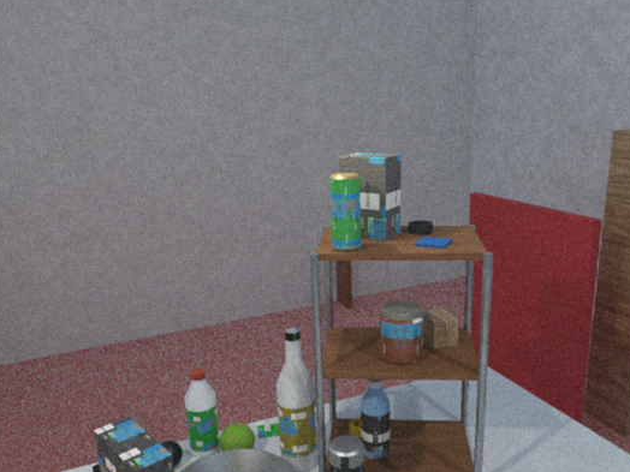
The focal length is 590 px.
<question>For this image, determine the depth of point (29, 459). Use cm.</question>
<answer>Depth: 247.6 centimetres.</answer>
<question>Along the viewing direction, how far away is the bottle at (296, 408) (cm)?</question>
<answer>It's roughly 114.2 centimetres from the lens.</answer>
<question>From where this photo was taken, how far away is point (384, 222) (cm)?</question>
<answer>I'd estimate 110.2 centimetres.</answer>
